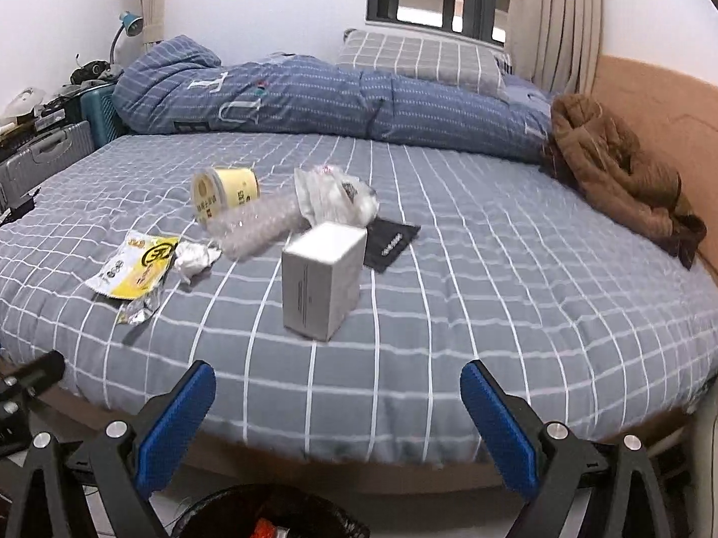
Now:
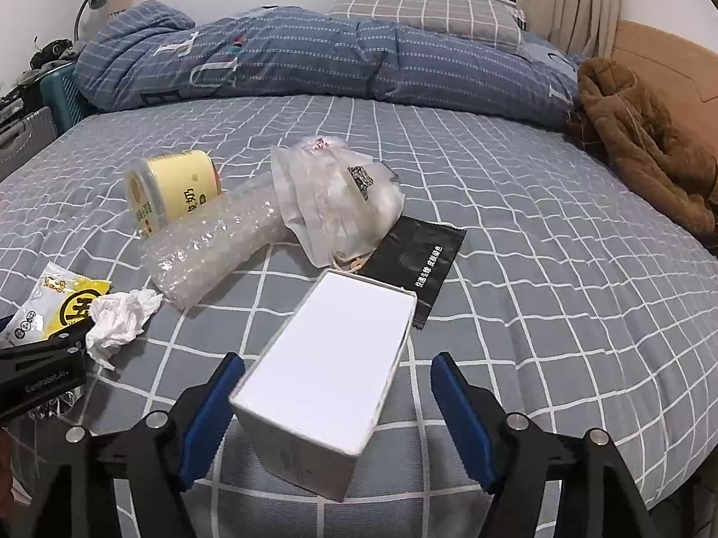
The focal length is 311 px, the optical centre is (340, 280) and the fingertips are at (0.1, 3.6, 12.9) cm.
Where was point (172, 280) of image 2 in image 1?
[232, 239]
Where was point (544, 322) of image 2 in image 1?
[472, 280]
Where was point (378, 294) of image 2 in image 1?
[348, 229]
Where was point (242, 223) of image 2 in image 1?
[276, 211]
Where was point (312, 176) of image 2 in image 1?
[320, 186]
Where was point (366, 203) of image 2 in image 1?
[352, 204]
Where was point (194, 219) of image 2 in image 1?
[246, 208]
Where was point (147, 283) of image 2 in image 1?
[209, 245]
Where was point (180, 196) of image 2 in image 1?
[235, 194]
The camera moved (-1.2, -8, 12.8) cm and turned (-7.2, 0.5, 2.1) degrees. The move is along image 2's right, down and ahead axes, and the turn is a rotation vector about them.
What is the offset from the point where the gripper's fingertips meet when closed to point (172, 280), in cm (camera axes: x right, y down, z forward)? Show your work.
In image 1: (232, 239)
Lens distortion: large, but it mostly cancels out here
With the camera's turn undone = (232, 239) rotated by (7.2, -0.5, -2.1) degrees = (224, 202)
Disparity in y = 202 - 280 = -78 px
Pixels from centre = 202 - 280 = -78 px
Depth = (focal length * move down - pixels from centre * move ahead) / disparity = (311 * (-8) - (-78) * 12.8) / (-78) = (-2488 - (-998.4)) / (-78) = -1489.6 / (-78) = 19.1 cm
Right of the camera: about -11.5 cm
Down from the camera: about 0.0 cm
Offset = (right, down, depth) - fingertips = (-11.5, 0.0, 19.1) - (0.1, 3.6, 12.9) = (-11.6, -3.6, 6.2) cm
Between the fingers? no
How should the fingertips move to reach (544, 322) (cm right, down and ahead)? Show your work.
In image 1: (472, 280)
Lens distortion: too large to triangulate
Depth by eye: about 19.9 cm
Right of the camera: about 15.6 cm
Down from the camera: about 3.2 cm
Offset = (right, down, depth) - fingertips = (15.6, 3.2, 19.9) - (0.1, 3.6, 12.9) = (15.5, -0.4, 7.0) cm
Between the fingers? no
